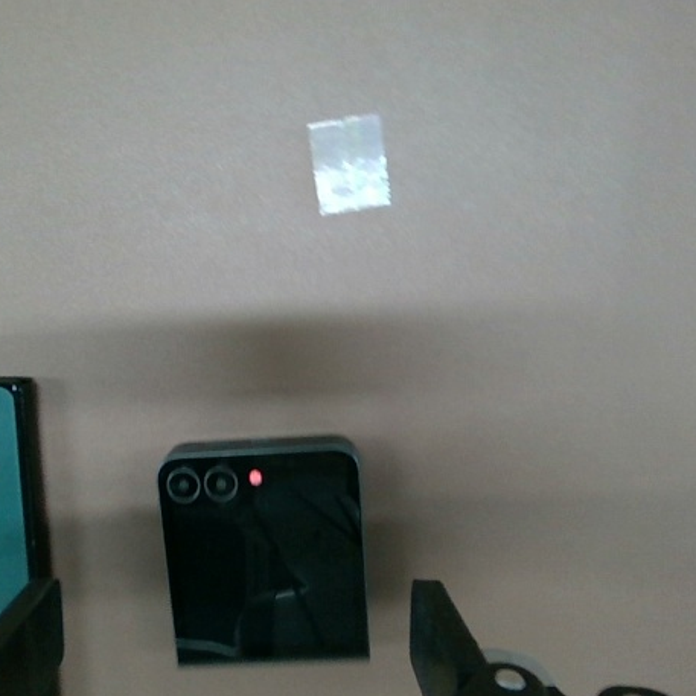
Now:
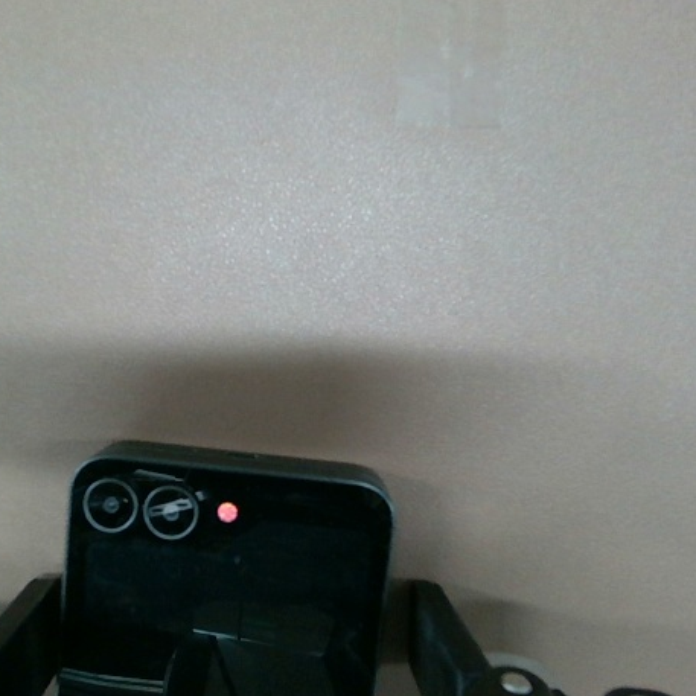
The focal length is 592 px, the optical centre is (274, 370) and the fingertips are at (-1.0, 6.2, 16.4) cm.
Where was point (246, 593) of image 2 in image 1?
[277, 531]
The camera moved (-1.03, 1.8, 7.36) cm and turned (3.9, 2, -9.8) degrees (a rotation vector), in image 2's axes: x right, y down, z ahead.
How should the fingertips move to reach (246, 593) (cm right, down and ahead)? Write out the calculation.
Same point in image 1: (277, 531)
Lens distortion: small
Corrected for the turn = (277, 531) rotated by (-3.9, -2, 9.8) degrees = (225, 572)
Parallax in x = 225 - 246 = -21 px
Pixels from centre = 225 - 274 = -49 px
Depth = (focal length · move right - pixels from centre · move ahead) / parallax = (592 · (-1.03) - (-49) · 7.36) / (-21) = (-609.76 - (-360.64)) / (-21) = -249.12 / (-21) = 11.9 cm
Right of the camera = (x - centre x) · depth / focal length = (246 - 274) · 11.9 / 592 = -0.6 cm
Down from the camera = (y - centre y) · depth / focal length = (593 - 370) · 11.9 / 592 = 4.5 cm
Offset = (right, down, depth) - fingertips = (-0.6, 4.5, 11.9) - (-1.0, 6.2, 16.4) = (0.4, -1.7, -4.5) cm
Between the fingers? no
